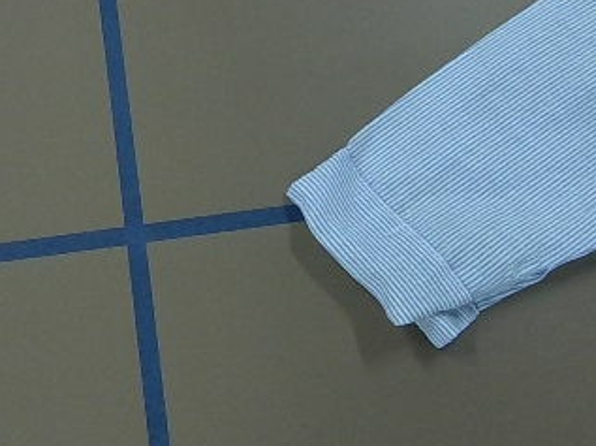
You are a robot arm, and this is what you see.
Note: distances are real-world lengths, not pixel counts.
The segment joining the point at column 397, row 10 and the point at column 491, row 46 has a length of 5.9cm.
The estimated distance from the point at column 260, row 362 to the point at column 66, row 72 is 19.0cm.
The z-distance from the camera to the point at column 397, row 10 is 51.3cm.
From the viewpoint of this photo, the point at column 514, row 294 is 48.4cm away.
